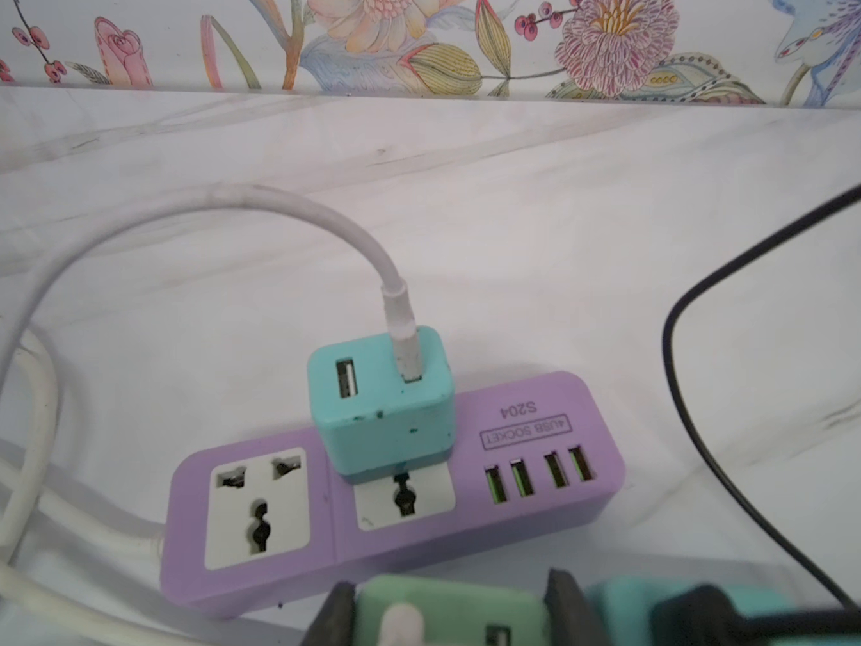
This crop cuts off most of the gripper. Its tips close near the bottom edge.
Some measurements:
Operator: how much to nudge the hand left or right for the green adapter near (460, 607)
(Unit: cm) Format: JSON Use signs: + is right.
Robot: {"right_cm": 0.5}
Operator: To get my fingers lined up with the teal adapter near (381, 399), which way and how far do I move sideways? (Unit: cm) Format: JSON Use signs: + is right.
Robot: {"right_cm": -1.5}
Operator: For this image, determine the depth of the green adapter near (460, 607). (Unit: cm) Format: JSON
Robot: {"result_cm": 8.5}
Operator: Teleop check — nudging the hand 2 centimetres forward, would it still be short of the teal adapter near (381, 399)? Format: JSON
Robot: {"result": true}
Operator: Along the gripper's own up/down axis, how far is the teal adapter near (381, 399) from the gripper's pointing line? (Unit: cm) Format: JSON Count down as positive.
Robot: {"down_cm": -2.8}
